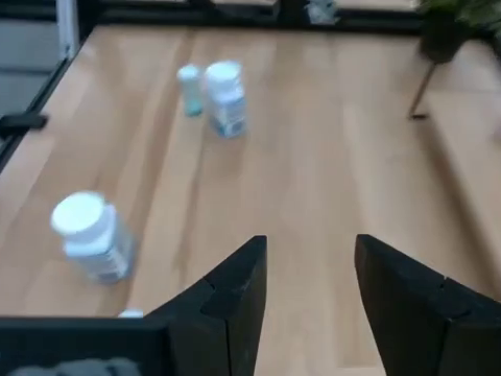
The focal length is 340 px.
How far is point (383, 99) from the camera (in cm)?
51.0
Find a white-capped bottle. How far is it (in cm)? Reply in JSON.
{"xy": [99, 240], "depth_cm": 27.3}
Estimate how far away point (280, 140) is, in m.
0.45
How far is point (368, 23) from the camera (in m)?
0.62
